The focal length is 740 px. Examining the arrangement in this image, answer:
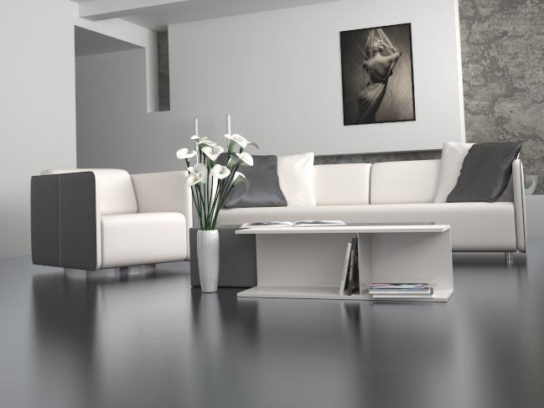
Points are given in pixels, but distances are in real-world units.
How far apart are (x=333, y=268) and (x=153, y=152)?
17.3 ft

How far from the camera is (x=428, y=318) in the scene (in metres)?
2.86

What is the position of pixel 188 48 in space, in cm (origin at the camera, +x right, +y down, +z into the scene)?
(-97, -181, 840)

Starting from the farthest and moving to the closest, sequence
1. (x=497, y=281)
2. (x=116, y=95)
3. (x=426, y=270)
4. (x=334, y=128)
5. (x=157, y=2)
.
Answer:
(x=116, y=95)
(x=334, y=128)
(x=157, y=2)
(x=497, y=281)
(x=426, y=270)

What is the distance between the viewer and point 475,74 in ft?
24.7

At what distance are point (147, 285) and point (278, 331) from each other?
1616mm

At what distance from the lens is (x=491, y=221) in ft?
16.2

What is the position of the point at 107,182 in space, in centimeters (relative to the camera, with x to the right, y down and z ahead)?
(-118, -16, 523)

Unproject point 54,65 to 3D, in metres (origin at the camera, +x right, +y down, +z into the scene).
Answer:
(-2.11, -1.34, 7.01)

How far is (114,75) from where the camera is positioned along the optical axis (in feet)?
28.8

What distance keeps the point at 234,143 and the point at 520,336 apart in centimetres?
172

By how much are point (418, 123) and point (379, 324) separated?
16.4ft

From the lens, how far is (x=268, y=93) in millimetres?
8056

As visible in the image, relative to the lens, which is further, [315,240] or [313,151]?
[313,151]

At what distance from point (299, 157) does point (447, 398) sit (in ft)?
14.2

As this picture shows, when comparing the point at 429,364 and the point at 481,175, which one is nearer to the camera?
the point at 429,364

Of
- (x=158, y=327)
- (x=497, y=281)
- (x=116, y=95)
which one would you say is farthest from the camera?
(x=116, y=95)

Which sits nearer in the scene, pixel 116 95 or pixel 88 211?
pixel 88 211

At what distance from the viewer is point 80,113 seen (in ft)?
29.4

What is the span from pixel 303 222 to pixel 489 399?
217cm

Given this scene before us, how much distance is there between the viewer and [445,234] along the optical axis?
11.6 feet

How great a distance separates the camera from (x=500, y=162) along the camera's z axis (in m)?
5.07

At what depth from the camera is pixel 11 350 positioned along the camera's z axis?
2.44 meters
